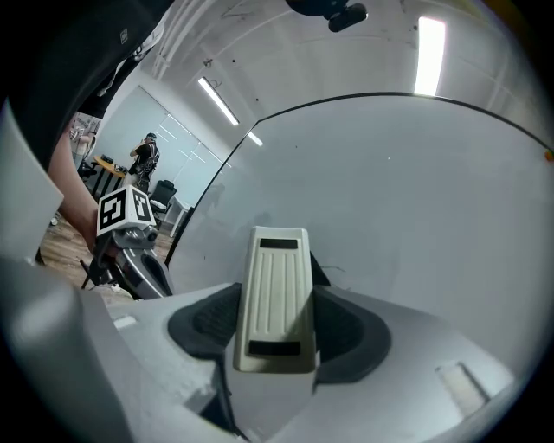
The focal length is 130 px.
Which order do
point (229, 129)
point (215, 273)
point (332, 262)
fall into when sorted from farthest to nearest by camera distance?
point (229, 129) > point (215, 273) > point (332, 262)

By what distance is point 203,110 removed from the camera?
2788 mm

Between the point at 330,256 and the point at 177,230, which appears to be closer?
the point at 330,256

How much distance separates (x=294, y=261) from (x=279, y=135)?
0.457 m

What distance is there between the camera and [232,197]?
15.32 inches

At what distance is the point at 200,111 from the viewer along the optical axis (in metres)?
2.746

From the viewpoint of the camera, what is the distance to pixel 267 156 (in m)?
0.383

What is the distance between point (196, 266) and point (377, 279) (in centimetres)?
43.9

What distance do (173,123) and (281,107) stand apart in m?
2.890

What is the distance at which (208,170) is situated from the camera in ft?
12.148

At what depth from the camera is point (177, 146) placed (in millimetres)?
2801

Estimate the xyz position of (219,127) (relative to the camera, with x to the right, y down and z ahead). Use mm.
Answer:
(-1778, -2854, 3314)

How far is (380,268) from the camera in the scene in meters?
0.129

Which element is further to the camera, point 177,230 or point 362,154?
point 177,230

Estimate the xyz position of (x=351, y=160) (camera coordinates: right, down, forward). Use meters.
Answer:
(0.136, -0.111, 0.210)

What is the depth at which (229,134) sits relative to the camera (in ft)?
11.771

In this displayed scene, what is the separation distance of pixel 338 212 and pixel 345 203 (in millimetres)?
18
